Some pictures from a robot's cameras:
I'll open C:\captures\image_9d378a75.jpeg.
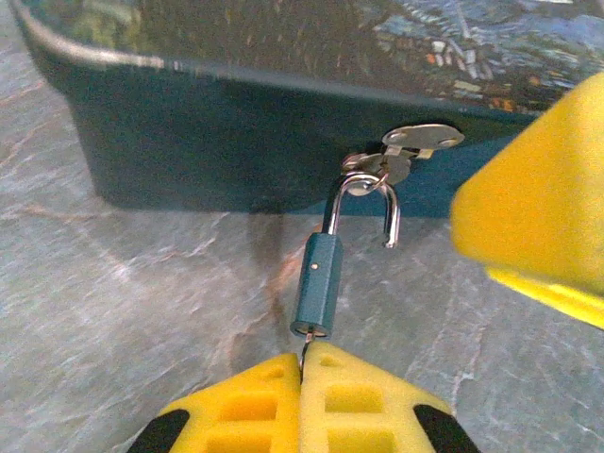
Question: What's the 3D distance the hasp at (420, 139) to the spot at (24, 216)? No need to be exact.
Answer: Somewhere around 12cm.

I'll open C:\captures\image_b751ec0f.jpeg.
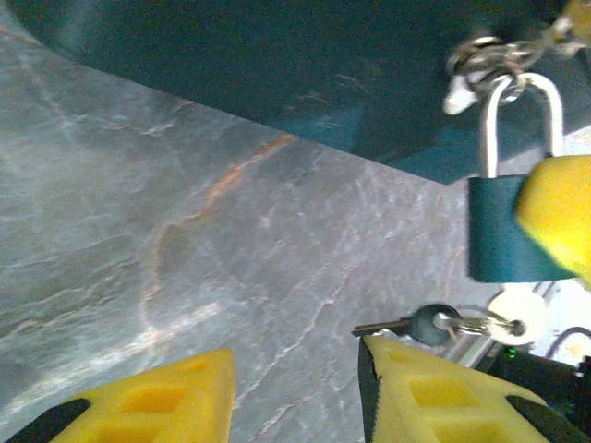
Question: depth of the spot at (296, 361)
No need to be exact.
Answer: Roughly 17cm from the viewpoint.

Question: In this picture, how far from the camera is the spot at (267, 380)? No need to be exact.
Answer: Roughly 16cm.

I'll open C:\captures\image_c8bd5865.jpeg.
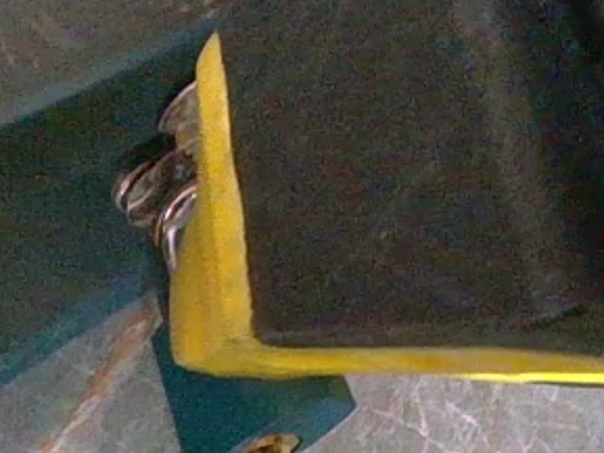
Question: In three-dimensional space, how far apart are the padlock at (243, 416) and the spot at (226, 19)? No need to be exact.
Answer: Just about 5cm.

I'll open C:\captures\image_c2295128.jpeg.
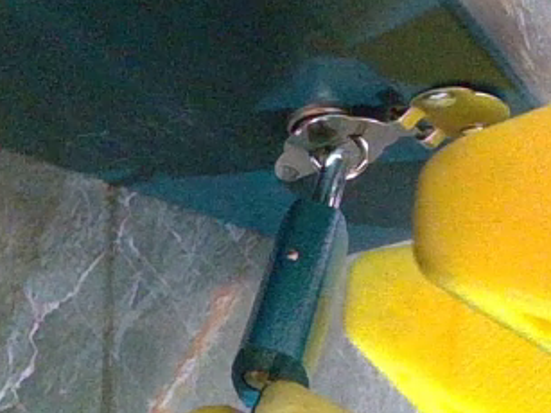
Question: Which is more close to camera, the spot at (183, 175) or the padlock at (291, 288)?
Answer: The padlock at (291, 288), it seems.

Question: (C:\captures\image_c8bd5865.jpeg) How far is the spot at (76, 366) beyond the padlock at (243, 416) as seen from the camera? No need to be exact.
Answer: Just about 5cm.

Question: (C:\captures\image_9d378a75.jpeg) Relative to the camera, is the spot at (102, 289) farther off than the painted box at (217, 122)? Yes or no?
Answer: yes

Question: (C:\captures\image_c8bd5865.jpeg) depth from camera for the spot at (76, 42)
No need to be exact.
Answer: I'd say 10cm.

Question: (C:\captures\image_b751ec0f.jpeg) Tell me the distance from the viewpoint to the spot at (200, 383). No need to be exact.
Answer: 7cm from the camera.

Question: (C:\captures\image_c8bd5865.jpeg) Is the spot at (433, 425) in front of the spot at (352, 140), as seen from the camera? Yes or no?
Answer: no

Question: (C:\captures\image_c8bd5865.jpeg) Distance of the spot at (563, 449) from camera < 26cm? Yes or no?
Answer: yes

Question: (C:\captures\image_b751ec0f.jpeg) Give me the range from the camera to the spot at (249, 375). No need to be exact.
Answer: I'd say 15cm.

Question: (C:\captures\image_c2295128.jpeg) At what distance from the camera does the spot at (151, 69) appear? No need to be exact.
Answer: 9cm.

